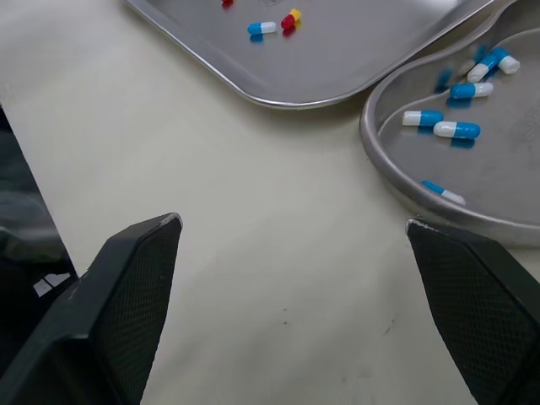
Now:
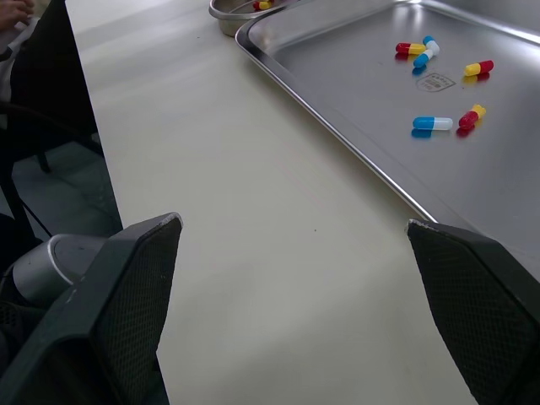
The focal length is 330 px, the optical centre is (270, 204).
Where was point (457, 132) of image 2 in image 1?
[283, 33]
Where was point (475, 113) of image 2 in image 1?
[291, 16]
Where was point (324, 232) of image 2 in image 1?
[176, 118]
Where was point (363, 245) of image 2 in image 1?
[203, 121]
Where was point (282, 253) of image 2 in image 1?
[144, 138]
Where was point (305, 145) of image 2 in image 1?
[168, 62]
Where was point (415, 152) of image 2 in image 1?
[249, 52]
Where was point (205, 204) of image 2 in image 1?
[86, 118]
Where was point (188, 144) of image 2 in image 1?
[71, 78]
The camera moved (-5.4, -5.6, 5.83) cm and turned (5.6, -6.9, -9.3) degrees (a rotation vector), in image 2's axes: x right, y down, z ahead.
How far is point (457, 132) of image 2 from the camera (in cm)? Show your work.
In image 1: (283, 33)
Lens distortion: small
Without the rotation = (283, 33) rotated by (-5.6, 6.9, 9.3) degrees = (346, 77)
Parallax in x = 346 − 457 = -111 px
Pixels from centre = 346 − 270 = 76 px
Depth = (focal length × move right − pixels from centre × move ahead) / parallax = (330 × (-5.4) − 76 × 5.83) / (-111) = (-1782 − 443.08) / (-111) = -2225.08 / (-111) = 20.0 cm
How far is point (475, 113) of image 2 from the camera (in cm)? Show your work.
In image 1: (291, 16)
Lens distortion: small
Without the rotation = (291, 16) rotated by (-5.6, 6.9, 9.3) degrees = (356, 62)
Parallax in x = 356 − 475 = -119 px
Pixels from centre = 356 − 270 = 86 px
Depth = (focal length × move right − pixels from centre × move ahead) / parallax = (330 × (-5.4) − 86 × 5.83) / (-119) = (-1782 − 501.38) / (-119) = -2283.38 / (-119) = 19.2 cm
